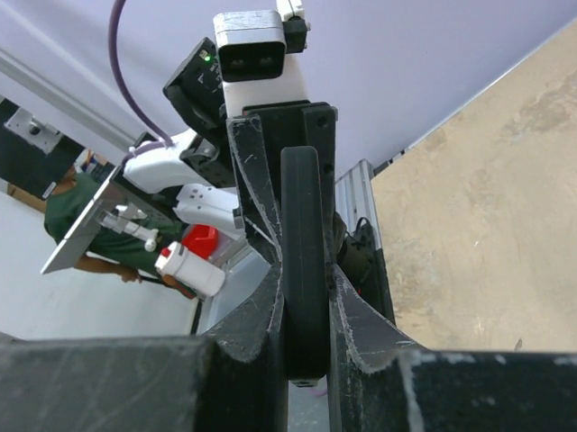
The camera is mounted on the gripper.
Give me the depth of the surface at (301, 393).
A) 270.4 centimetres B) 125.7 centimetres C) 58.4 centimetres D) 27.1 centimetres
C)
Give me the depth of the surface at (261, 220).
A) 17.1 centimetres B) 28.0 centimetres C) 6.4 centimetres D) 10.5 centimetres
B)
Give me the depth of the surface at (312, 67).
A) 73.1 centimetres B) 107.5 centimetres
A)
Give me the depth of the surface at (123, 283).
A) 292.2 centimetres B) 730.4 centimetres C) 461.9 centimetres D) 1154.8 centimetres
A)
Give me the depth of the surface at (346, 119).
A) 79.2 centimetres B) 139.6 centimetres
A)
